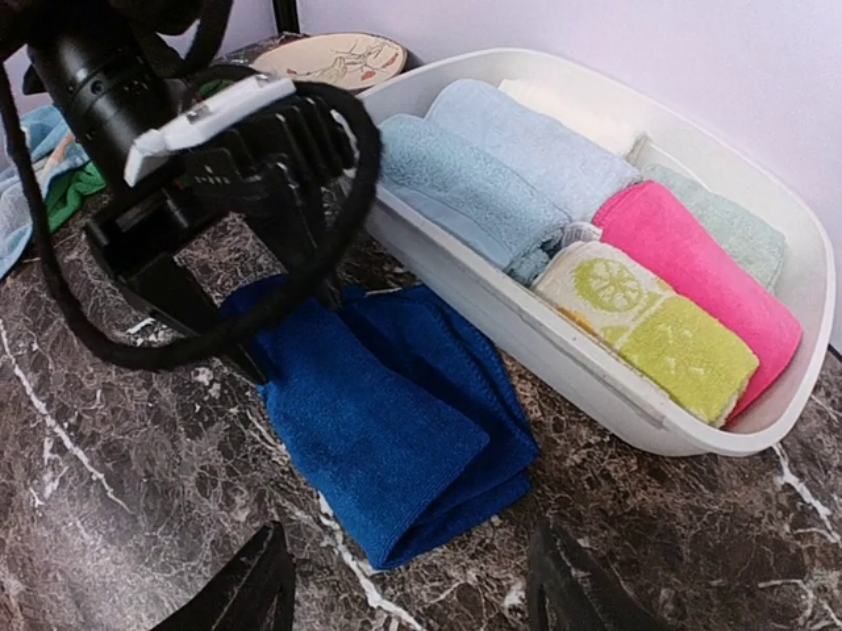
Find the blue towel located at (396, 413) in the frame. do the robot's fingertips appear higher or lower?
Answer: Lower.
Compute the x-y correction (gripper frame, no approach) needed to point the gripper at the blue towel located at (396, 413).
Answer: Left 6 mm; down 37 mm.
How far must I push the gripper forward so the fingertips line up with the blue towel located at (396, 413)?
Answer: 98 mm.
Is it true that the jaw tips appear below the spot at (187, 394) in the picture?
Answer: Yes.
